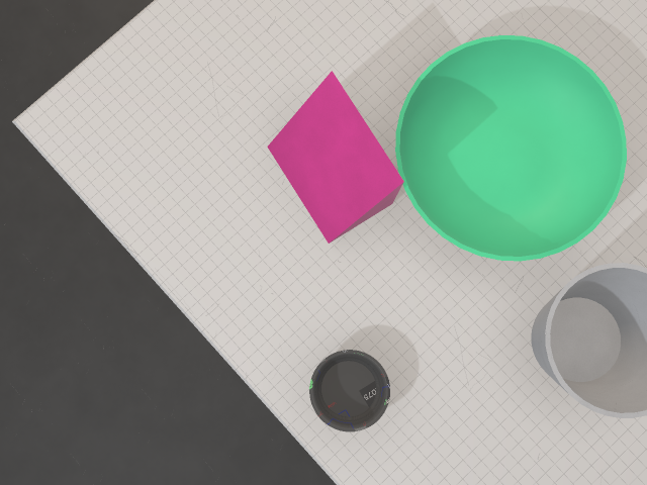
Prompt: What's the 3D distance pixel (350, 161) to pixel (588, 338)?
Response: 208 millimetres

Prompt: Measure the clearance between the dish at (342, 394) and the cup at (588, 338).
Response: 99 millimetres

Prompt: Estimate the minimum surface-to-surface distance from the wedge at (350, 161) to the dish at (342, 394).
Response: 77 millimetres

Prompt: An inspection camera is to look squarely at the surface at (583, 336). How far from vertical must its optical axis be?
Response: 0 degrees

